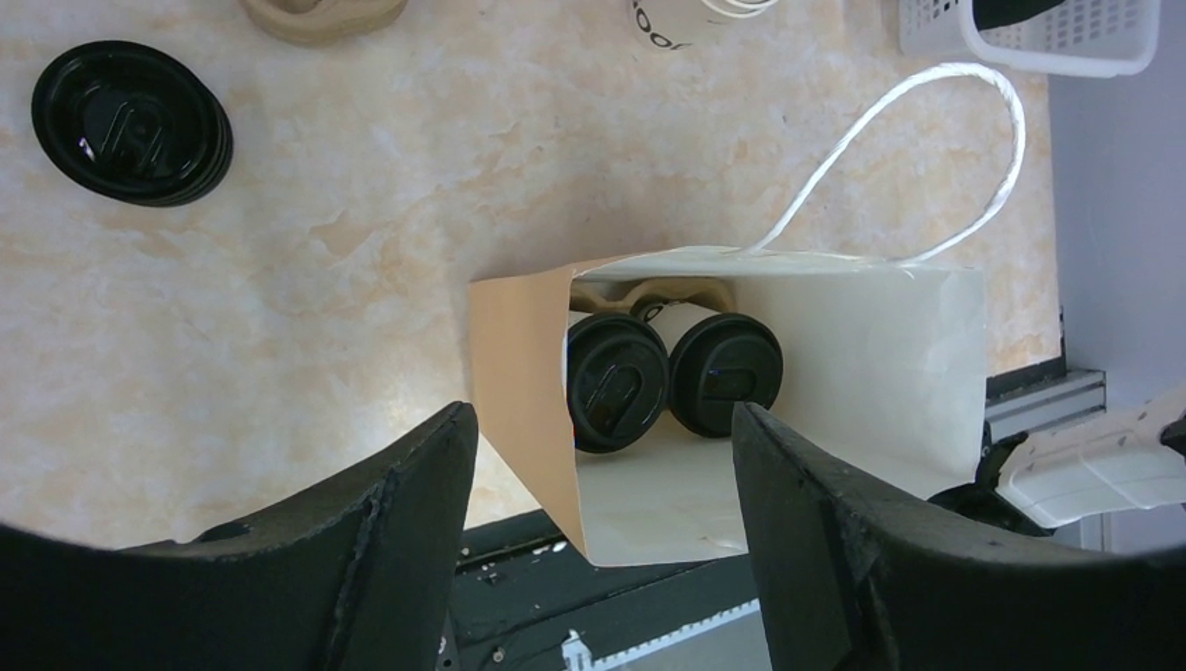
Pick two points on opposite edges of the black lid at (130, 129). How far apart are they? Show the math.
Real size ≈ 8.8 cm
Edges: (107, 194), (159, 52)
Size in pixels = sqrt((159 - 107)^2 + (194 - 52)^2) = 151 px
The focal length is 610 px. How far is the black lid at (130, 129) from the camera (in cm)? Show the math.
Depth = focal length * real size / size in pixels = 610 * 8.8 / 151 = 35.5 cm
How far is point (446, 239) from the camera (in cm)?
46.6
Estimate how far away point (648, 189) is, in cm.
52.3
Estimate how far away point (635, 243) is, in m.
0.523
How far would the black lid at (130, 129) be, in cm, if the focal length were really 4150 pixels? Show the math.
Depth = focal length * real size / size in pixels = 4150 * 8.8 / 151 = 241.9 cm
